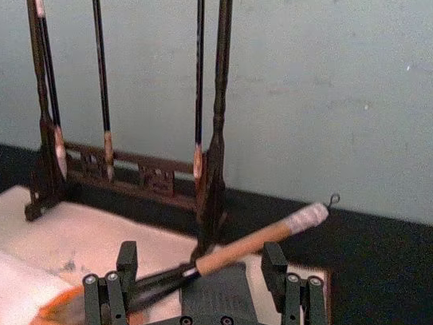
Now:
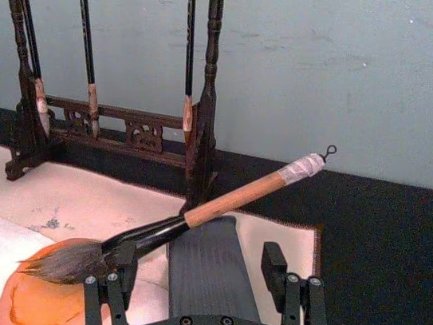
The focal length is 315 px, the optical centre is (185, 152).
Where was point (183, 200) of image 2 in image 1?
[194, 242]
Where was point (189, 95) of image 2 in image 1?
[199, 142]
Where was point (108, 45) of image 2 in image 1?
[121, 89]
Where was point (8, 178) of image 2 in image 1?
[27, 219]
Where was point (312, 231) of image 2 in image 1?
[322, 273]
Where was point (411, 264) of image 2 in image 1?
[424, 309]
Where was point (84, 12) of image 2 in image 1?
[101, 66]
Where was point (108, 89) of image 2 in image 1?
[122, 132]
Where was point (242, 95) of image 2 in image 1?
[250, 135]
